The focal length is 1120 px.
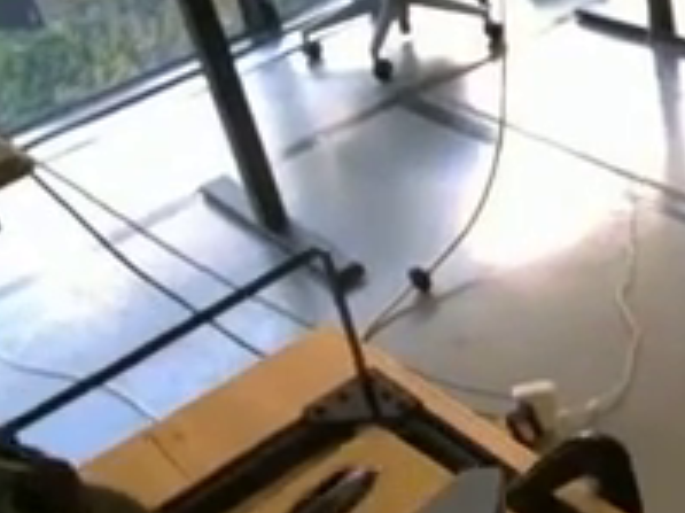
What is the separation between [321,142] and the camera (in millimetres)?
3521

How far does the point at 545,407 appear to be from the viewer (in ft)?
6.88

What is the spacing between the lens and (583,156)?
2.99 m

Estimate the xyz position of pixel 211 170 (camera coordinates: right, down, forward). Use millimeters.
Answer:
(-375, -256, 3544)

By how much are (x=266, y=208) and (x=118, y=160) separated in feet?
2.84

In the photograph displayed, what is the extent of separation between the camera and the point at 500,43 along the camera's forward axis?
3773mm

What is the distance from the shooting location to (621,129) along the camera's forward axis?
307.5 centimetres

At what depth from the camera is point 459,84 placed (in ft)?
11.86

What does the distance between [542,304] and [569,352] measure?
203mm

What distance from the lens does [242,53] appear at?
4.31 metres

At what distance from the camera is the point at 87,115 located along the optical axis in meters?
4.16

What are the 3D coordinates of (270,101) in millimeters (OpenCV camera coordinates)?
(-223, -520, 3927)

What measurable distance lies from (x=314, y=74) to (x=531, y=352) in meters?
1.99

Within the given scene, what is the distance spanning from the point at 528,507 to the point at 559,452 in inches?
1.52

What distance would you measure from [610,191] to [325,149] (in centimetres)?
99.8

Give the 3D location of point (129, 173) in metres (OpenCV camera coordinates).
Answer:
(-0.637, -0.251, 3.671)

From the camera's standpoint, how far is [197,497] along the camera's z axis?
2.432ft

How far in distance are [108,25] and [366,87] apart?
1.00 m
